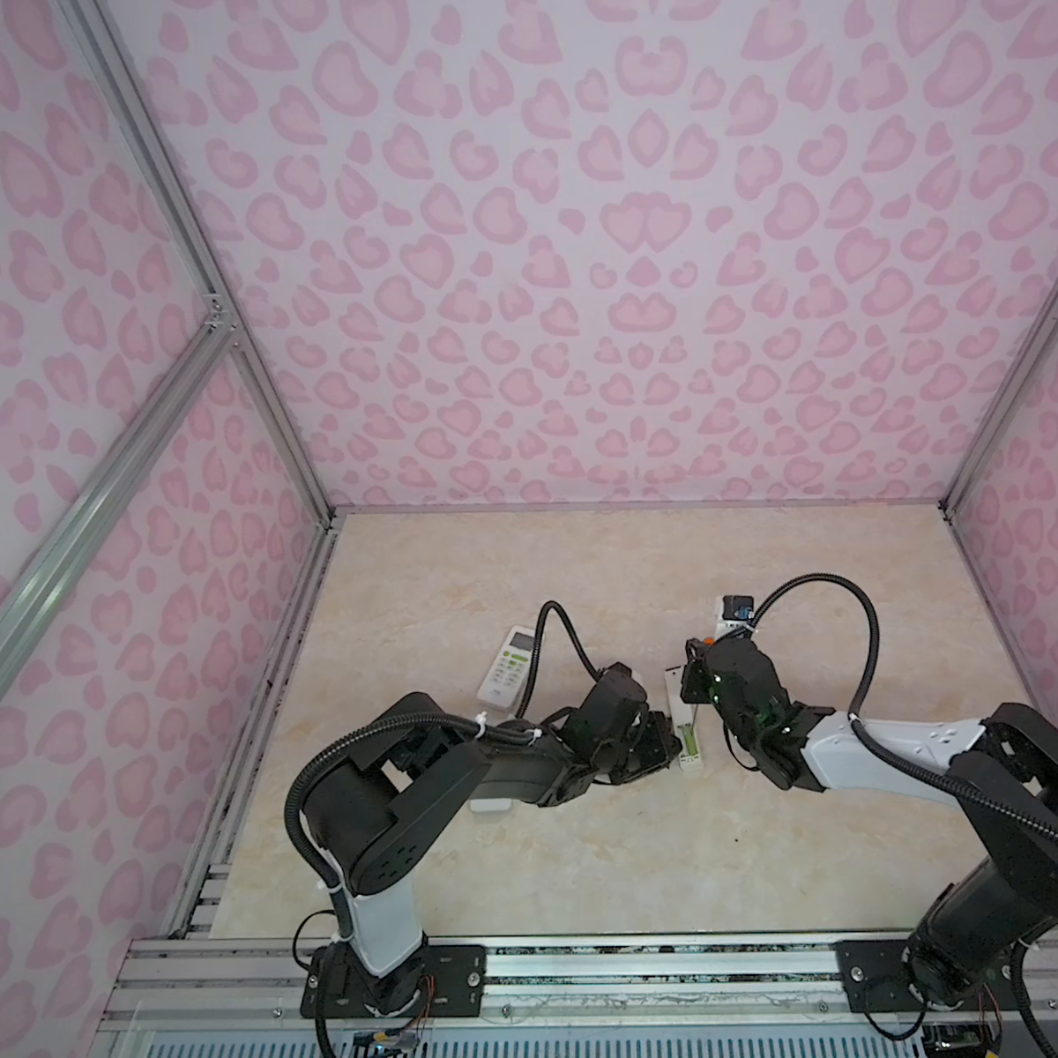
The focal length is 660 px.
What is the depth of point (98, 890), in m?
0.73
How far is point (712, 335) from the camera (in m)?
1.01
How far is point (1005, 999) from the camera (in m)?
0.73
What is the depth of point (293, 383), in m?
1.05
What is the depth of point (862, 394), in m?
1.09
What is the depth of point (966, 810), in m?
0.49
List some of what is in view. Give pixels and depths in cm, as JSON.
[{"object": "aluminium corner frame post", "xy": [152, 153], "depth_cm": 77.3}, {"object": "small white remote control", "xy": [503, 805], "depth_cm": 88.2}, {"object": "aluminium base rail", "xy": [527, 978], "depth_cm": 76.3}, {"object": "white remote with green buttons", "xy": [511, 662], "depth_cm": 100.1}]
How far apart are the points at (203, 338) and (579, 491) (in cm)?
62.9
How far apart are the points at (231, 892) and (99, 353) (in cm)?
65.3
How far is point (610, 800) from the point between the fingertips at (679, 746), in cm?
11.9
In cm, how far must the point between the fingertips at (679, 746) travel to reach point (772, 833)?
16.1
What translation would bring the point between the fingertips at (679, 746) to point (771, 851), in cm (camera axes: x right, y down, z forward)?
11.0, 11.7, -6.5
